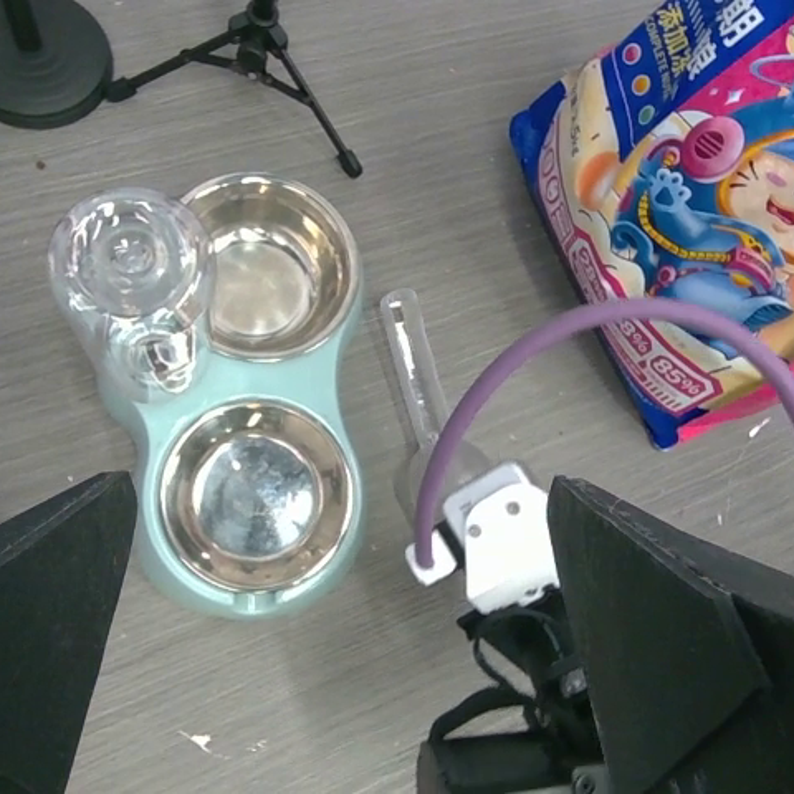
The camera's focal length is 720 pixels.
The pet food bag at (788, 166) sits 34.9cm from the gripper's fingertips.
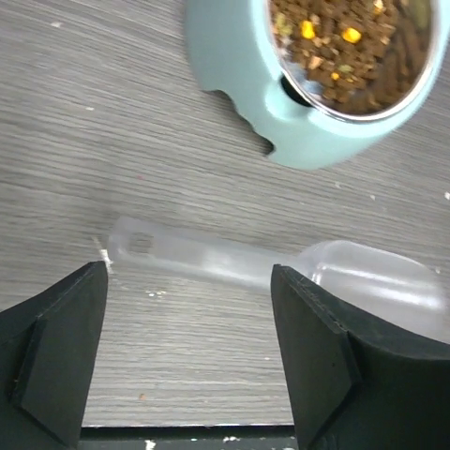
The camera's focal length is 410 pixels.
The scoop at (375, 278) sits 20.7cm from the gripper's fingertips.
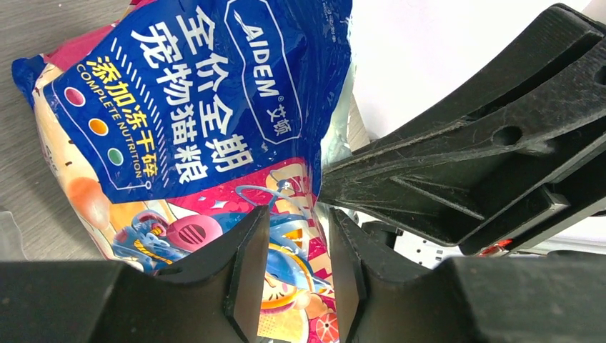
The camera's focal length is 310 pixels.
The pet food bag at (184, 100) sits 8.1cm from the gripper's fingertips.
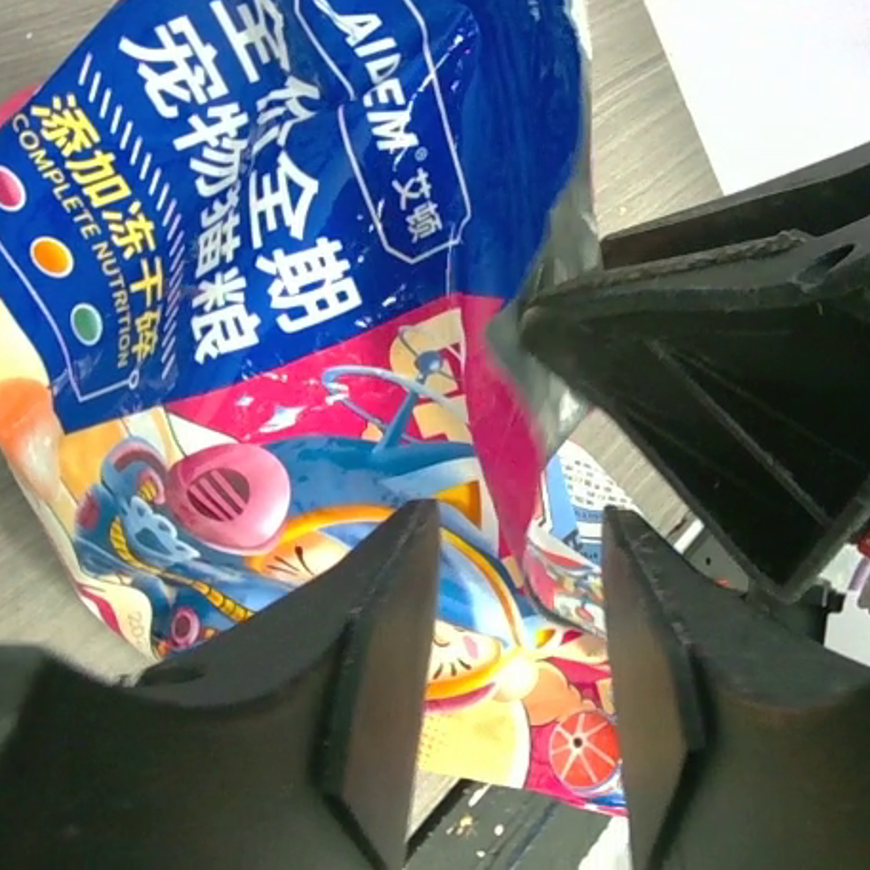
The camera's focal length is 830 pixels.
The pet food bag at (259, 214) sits 9.1cm from the gripper's fingertips.
